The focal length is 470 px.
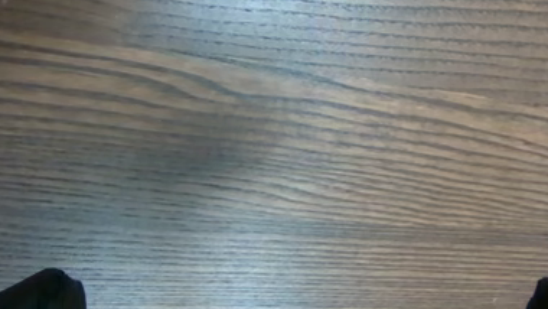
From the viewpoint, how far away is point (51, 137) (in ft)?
0.636

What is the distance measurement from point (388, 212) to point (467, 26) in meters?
0.100

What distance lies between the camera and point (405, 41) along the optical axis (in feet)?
0.692

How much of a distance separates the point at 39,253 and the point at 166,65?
99 mm

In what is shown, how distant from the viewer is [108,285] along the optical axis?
0.222m

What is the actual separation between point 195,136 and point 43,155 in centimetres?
6.1

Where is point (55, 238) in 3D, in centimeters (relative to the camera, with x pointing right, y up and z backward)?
(-9.3, -3.6, -20.9)

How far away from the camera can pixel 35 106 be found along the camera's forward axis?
18.8 cm

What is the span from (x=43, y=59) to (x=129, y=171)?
0.181 ft

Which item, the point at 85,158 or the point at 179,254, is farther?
the point at 179,254

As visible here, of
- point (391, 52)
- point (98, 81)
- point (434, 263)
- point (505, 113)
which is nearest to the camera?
point (98, 81)

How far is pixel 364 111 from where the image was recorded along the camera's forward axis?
21.9 cm

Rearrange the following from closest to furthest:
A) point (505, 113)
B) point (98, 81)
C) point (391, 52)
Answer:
1. point (98, 81)
2. point (391, 52)
3. point (505, 113)

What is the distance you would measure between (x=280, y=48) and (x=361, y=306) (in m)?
0.149

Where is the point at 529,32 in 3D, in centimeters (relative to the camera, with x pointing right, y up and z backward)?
(12.8, 6.1, -22.3)

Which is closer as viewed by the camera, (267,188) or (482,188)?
(267,188)

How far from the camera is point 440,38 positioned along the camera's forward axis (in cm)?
21.4

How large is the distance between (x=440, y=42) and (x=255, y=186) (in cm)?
11.0

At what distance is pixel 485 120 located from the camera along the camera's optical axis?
235 millimetres

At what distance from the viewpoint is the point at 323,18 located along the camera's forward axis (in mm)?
199

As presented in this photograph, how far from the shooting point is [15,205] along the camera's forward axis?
20.0cm

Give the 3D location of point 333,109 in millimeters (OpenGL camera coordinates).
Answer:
(28, 21, -215)

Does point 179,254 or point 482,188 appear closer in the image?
point 179,254
